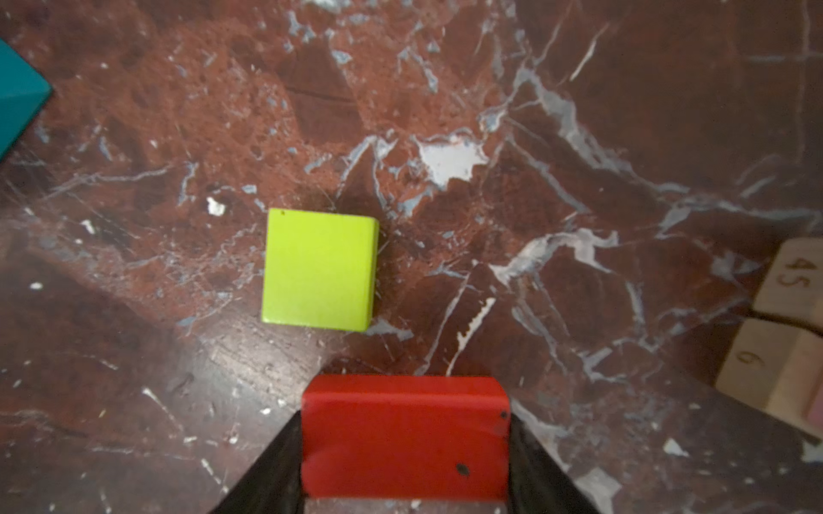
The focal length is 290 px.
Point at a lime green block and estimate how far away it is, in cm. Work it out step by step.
Location: (321, 249)
Opposite edges: (265, 265), (374, 275)
Apparent size = sqrt((374 - 265)^2 + (275 - 265)^2) = 109 px
Real size ≈ 3.1 cm
Depth = focal length * real size / apparent size = 290 * 3.1 / 109 = 8.2 cm
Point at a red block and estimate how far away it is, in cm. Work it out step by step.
Location: (398, 436)
Opposite edges: (303, 436), (507, 439)
Apparent size = sqrt((507 - 303)^2 + (439 - 436)^2) = 204 px
Real size ≈ 5.9 cm
Depth = focal length * real size / apparent size = 290 * 5.9 / 204 = 8.4 cm
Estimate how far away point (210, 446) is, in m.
0.10
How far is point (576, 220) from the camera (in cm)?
9.6
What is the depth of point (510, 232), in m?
0.10
